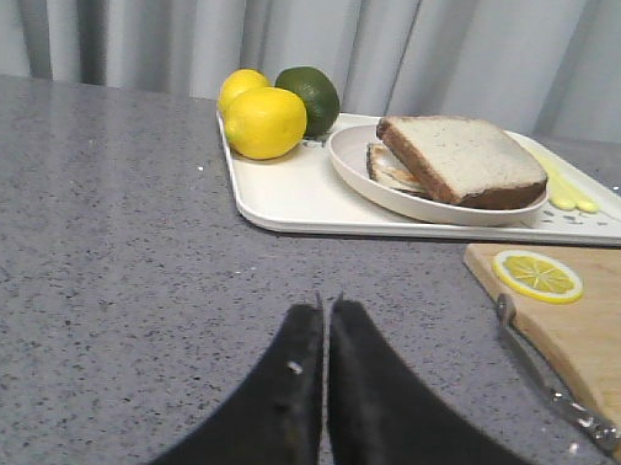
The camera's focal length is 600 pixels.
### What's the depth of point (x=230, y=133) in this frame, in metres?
0.524 m

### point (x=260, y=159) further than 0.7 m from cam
no

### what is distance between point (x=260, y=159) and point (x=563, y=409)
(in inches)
12.8 in

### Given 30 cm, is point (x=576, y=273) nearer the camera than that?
no

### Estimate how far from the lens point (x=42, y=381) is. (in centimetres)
28.1 cm

